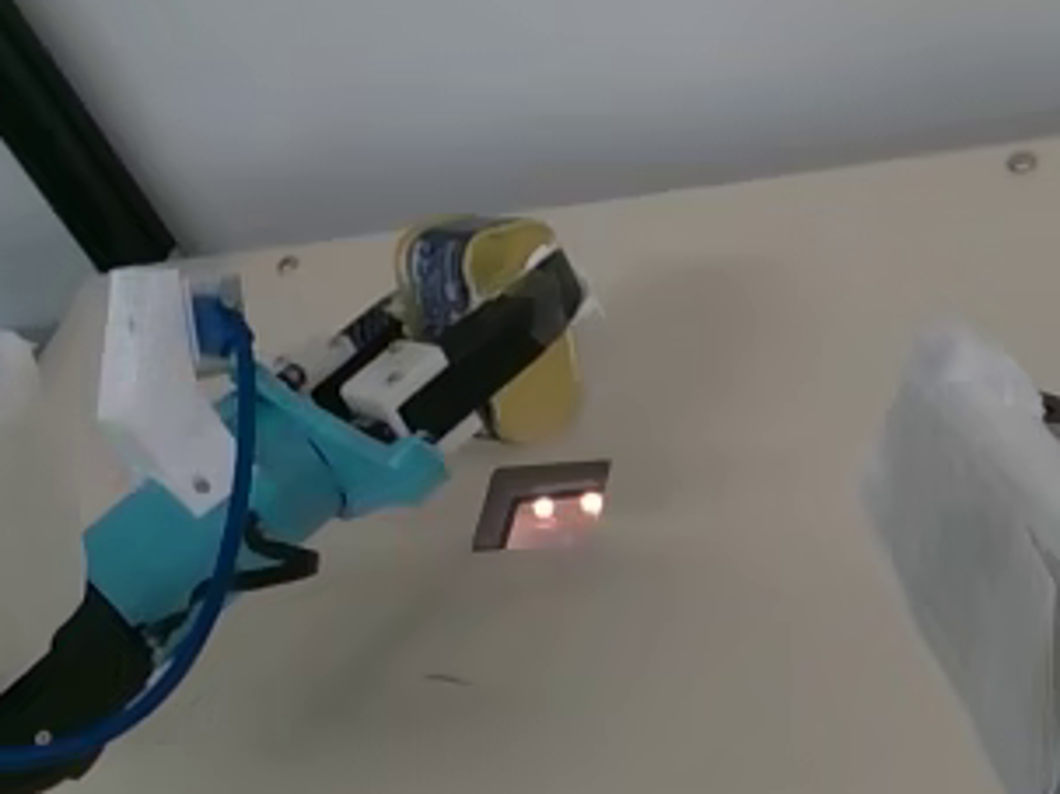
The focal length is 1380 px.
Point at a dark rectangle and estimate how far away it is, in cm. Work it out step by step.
Pixel: (512, 494)
Opposite edges: (484, 510), (603, 500)
Size in pixels = √((603 - 484)² + (510 - 500)²) = 119 px
Real size ≈ 5.8 cm
Distance from the camera = focal length × real size / size in pixels = 1380 × 5.8 / 119 = 67.3 cm
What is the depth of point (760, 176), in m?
0.804
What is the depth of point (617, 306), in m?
0.724
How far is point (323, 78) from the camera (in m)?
0.824
